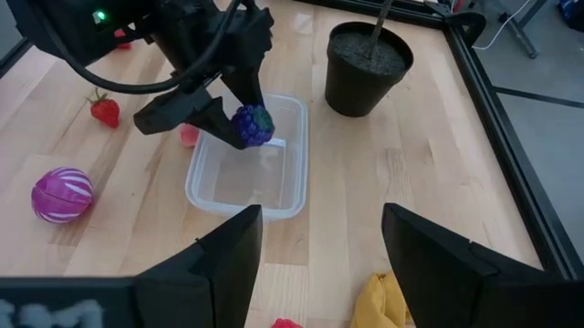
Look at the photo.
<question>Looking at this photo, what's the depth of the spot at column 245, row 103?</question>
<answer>I'd say 35.6 cm.</answer>
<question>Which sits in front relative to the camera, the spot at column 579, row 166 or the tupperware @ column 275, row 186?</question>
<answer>It's the tupperware @ column 275, row 186.</answer>
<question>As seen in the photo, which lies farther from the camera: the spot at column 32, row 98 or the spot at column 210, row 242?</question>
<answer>The spot at column 32, row 98, I'd say.</answer>
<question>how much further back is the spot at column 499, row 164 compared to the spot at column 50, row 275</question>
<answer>About 18.0 cm.</answer>
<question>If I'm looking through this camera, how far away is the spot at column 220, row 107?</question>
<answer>That's 29.1 cm.</answer>
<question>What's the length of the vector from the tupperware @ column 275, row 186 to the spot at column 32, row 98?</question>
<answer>roughly 33.3 cm</answer>
